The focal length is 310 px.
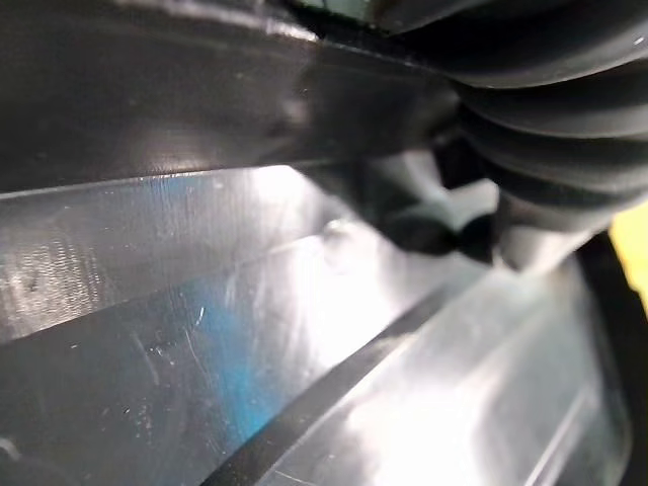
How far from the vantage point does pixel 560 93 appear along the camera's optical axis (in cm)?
5.4

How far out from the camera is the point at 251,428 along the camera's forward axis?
0.07 meters

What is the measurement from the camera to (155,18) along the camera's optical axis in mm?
37

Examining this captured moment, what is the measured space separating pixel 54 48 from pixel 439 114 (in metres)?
0.09

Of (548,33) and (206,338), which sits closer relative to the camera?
(548,33)

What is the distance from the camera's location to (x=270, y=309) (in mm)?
78

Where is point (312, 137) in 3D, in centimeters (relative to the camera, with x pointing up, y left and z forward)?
(2.8, 0.5, 7.5)

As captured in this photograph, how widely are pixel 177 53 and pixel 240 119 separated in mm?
17

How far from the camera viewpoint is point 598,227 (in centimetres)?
7.5

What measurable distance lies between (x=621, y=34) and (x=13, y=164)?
9.1 cm

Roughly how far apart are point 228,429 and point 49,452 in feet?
0.10

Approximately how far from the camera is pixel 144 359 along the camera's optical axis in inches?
2.32

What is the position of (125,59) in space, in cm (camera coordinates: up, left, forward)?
(2.6, 2.8, 4.0)

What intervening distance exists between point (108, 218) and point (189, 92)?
0.03 metres

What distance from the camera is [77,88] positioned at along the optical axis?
41 mm

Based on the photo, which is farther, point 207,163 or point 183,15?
point 207,163

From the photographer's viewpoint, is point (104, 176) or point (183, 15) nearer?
point (183, 15)

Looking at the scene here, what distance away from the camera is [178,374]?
0.06 metres

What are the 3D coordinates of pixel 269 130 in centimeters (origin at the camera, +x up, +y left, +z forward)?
(2.6, 1.4, 6.5)

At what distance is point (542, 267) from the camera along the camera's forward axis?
4.01 inches
